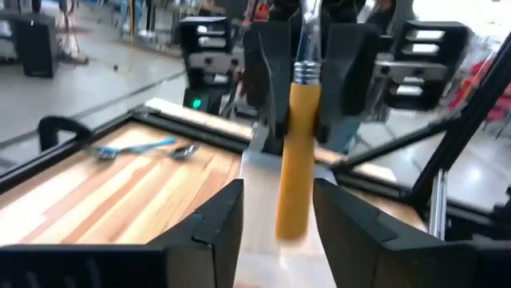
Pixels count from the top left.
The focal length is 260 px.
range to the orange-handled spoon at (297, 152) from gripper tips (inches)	0.9
